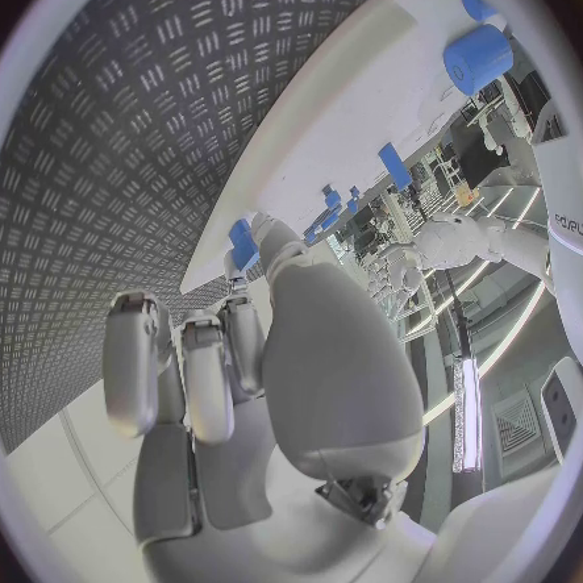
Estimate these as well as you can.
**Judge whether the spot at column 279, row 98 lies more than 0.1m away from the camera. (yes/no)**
no

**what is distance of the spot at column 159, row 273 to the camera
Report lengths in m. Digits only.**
0.110

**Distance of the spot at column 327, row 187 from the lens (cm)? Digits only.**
13.7

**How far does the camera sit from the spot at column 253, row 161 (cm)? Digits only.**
7.9

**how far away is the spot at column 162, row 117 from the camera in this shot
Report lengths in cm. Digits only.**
3.8

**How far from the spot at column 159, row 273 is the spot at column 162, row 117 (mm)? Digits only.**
97

